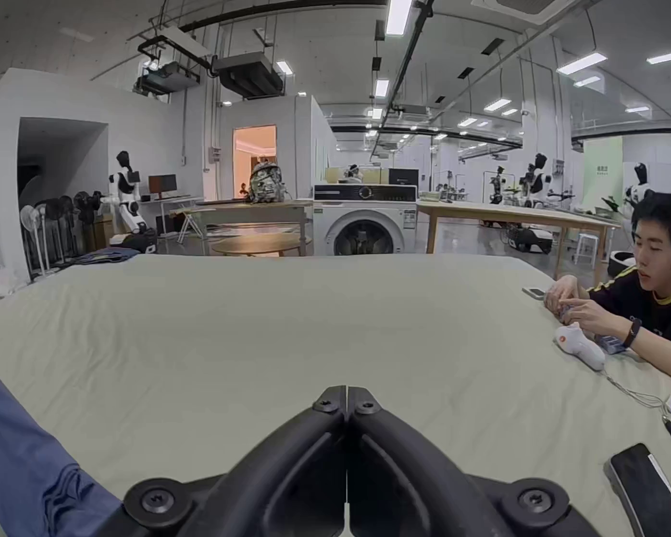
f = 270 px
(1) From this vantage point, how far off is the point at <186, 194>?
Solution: 544.1 cm
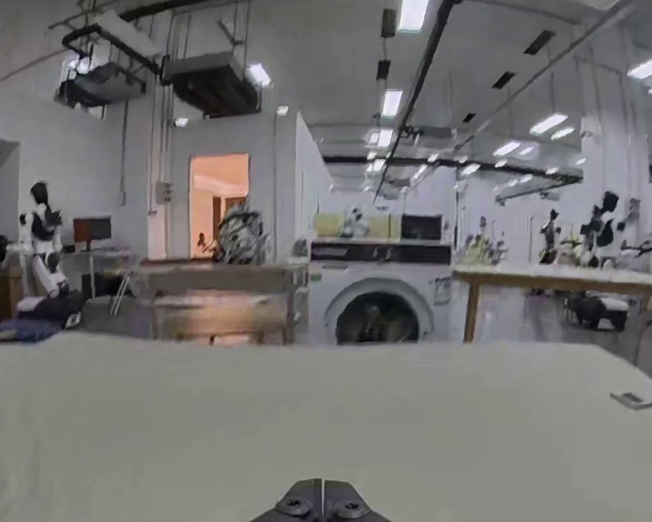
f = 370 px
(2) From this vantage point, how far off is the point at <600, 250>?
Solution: 353.5 cm
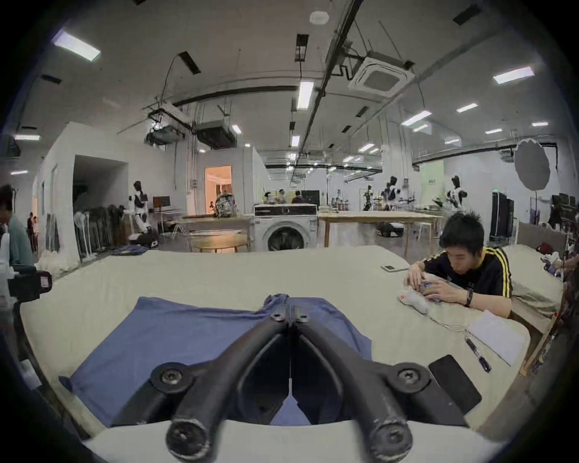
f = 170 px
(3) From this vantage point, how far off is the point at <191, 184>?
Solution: 565.1 cm
